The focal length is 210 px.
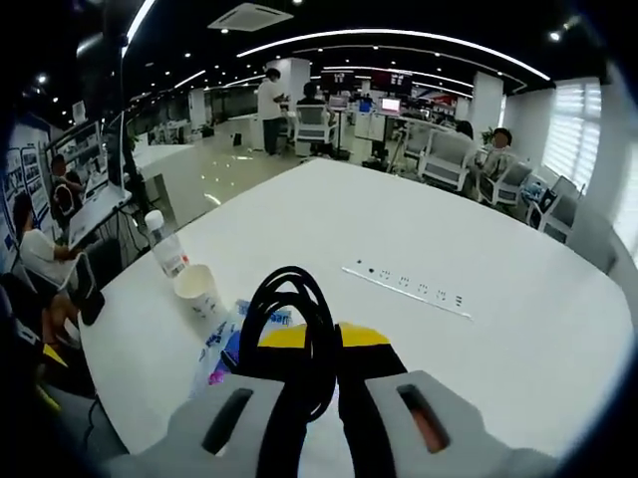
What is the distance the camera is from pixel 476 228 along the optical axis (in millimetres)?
560

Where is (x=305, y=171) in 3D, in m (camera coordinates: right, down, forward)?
(-0.073, -0.274, 0.880)

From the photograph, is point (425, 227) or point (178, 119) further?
point (178, 119)

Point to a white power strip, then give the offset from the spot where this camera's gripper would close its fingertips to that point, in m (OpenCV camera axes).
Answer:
[409,288], offset (0.158, 0.049, 0.252)

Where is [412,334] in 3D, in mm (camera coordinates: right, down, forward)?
(149, 164, 300)

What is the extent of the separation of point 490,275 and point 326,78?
363.8 cm

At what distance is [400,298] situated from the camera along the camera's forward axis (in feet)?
1.186

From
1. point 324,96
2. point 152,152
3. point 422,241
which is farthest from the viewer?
point 324,96

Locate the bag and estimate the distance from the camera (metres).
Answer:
[227,349], 0.263 metres

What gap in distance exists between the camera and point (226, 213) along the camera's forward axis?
1.949 feet

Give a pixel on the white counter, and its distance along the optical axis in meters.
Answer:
(498, 268), 0.410 meters

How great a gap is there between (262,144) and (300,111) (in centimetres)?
155.8

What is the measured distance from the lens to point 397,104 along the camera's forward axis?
2432 mm

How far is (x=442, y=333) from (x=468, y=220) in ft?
1.548

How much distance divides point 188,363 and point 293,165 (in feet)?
10.282

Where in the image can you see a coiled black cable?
[321, 344]

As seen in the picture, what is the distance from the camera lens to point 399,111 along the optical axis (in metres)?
2.465

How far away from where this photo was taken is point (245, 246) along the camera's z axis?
47.3 centimetres

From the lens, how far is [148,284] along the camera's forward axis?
352mm

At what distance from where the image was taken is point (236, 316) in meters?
0.307
